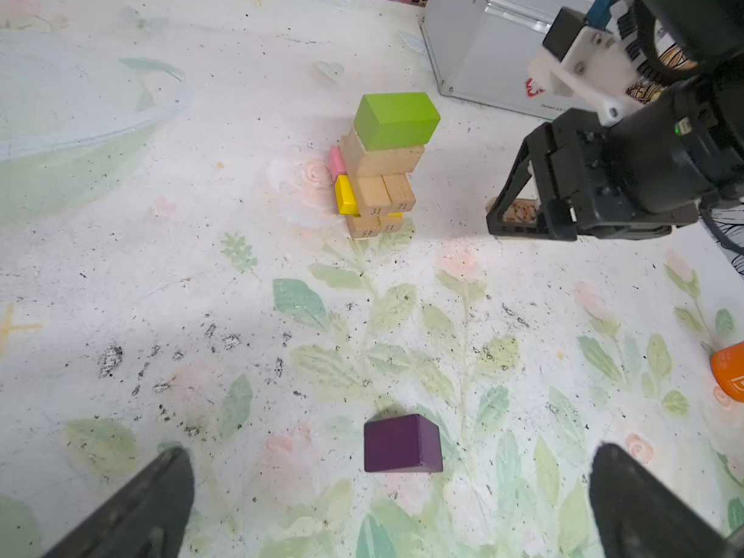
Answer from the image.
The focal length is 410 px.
Prompt: Quick check: fingertips to the lime-green block seen at (394, 120), along the approach axis, how far?
1) 18.0 cm
2) 36.1 cm
3) 12.7 cm
4) 25.5 cm
Response: 4

Prompt: Measure how far the dark purple block seen at (403, 443) is from the gripper's fingertips.
1) 19.2 cm
2) 9.7 cm
Response: 1

Prompt: The gripper needs to line up with the lime-green block seen at (394, 120); what side-to-side move does that take?
Response: 0.4 cm to the right

Prompt: How much higher or lower than the tool line is the lime-green block seen at (394, 120), as seen by the wrist camera?
1) 2.2 cm up
2) 2.2 cm down
Response: 1

